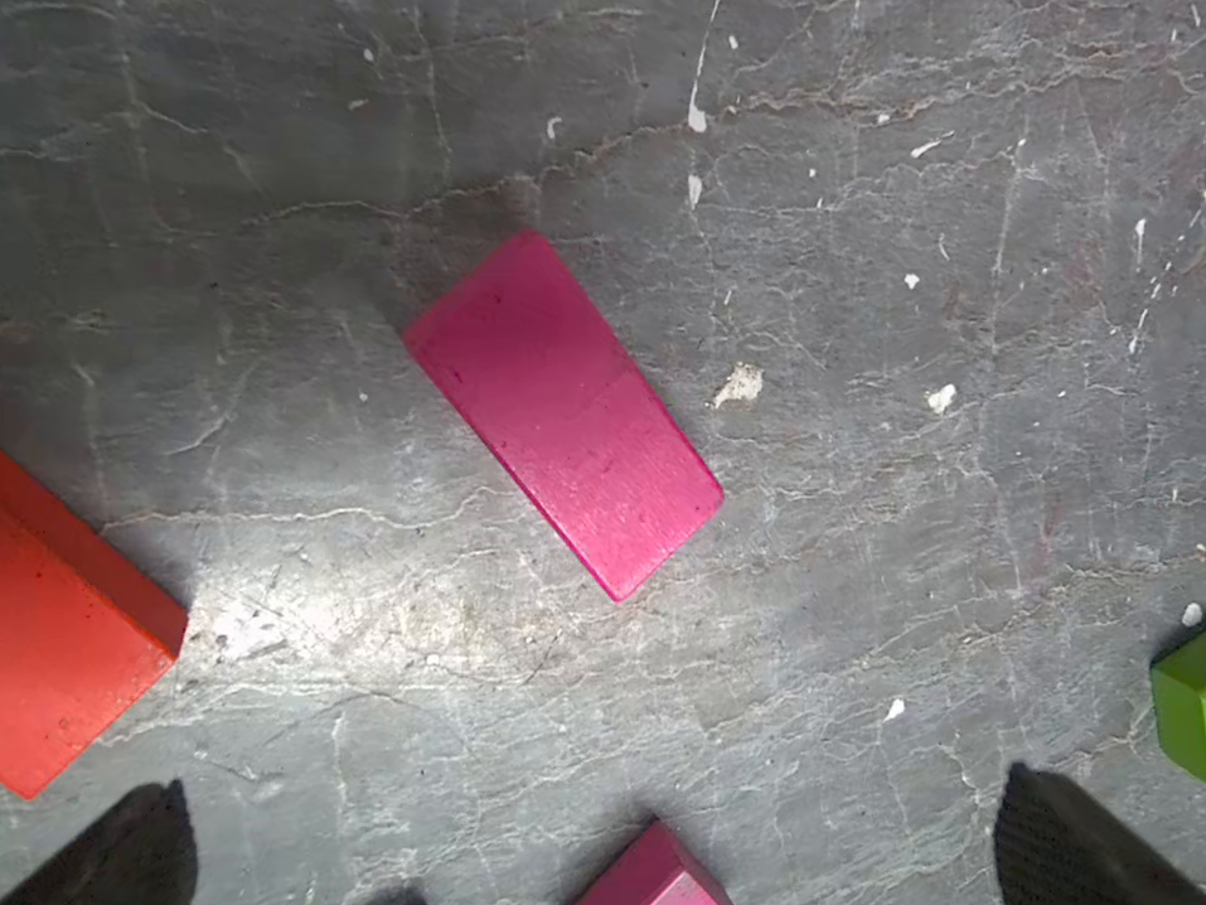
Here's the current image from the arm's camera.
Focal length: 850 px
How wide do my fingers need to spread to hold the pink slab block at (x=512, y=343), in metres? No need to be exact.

0.03 meters.

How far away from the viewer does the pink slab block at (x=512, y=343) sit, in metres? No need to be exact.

0.14 meters.

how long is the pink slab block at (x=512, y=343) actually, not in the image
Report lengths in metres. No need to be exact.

0.06 meters.

